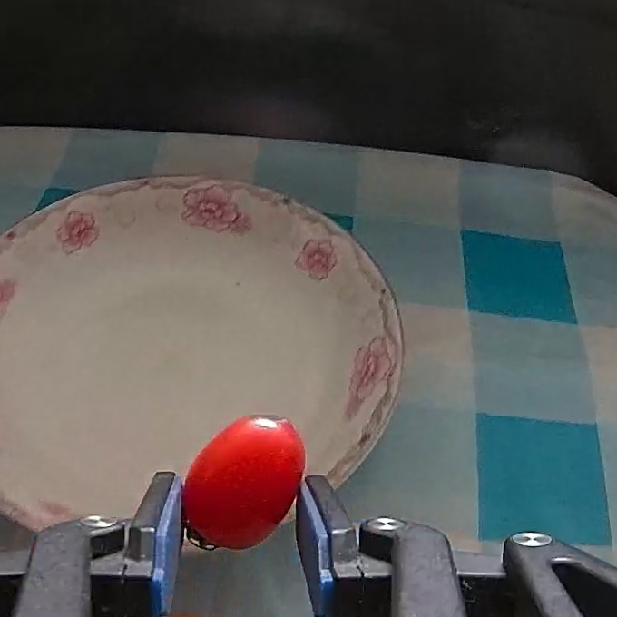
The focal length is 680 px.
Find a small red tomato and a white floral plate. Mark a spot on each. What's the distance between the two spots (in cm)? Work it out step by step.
Small red tomato: pixel (239, 488), depth ≈ 13.5 cm
White floral plate: pixel (139, 316), depth ≈ 29.0 cm
Gap in the image plane ≈ 5.8 cm
Depth gap = 29.0 − 13.5 = 15.5 cm
Distance = √(gap in the image plane² + depth gap²) = √(5.8² + 15.5²) = 16.5 cm
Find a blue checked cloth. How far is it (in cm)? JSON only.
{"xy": [557, 406], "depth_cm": 26.5}
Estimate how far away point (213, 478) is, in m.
0.136
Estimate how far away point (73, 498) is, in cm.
23.0
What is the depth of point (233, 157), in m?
0.367
